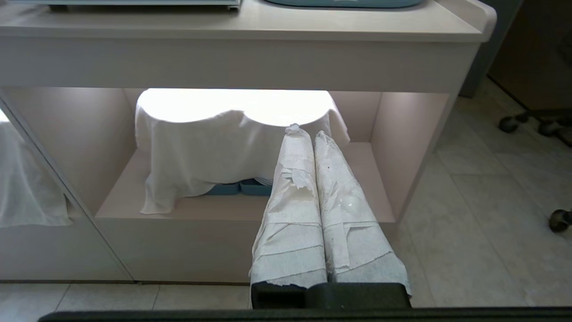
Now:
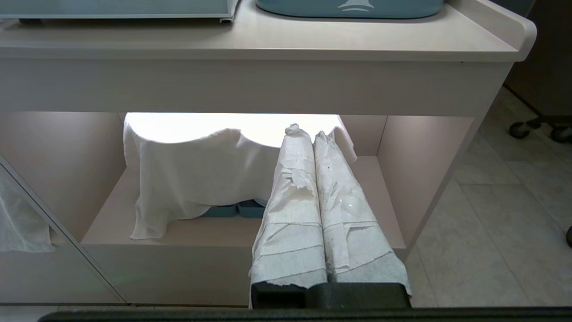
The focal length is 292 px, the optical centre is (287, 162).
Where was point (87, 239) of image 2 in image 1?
[102, 213]
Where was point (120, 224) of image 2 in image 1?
[131, 201]
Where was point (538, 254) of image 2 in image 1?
[523, 238]
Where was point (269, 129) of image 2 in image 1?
[271, 109]
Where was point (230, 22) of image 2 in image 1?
[237, 9]
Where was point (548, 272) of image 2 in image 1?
[532, 254]
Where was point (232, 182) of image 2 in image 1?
[235, 160]
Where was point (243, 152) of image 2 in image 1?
[246, 131]
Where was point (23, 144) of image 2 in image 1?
[49, 121]
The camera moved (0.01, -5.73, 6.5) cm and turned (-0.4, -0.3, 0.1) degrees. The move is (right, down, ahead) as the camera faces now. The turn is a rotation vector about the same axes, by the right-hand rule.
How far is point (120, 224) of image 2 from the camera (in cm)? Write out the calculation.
In image 1: (131, 201)
Lens distortion: small
With the camera's turn undone = (131, 201) rotated by (0.4, 0.3, -0.1) degrees = (133, 199)
Parallax in y = 199 − 224 = -25 px
Pixels from centre = 199 − 162 = 37 px
Depth = (focal length × move down − pixels from centre × move ahead) / parallax = (292 × (-5.73) − 37 × 6.5) / (-25) = (-1673.16 − 240.5) / (-25) = -1913.66 / (-25) = 76.5 cm
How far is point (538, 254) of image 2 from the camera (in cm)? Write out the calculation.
In image 1: (523, 238)
Lens distortion: small
With the camera's turn undone = (523, 238) rotated by (0.4, 0.3, -0.1) degrees = (525, 236)
Parallax in y = 236 − 254 = -18 px
Pixels from centre = 236 − 162 = 74 px
Depth = (focal length × move down − pixels from centre × move ahead) / parallax = (292 × (-5.73) − 74 × 6.5) / (-18) = (-1673.16 − 481) / (-18) = -2154.16 / (-18) = 119.7 cm
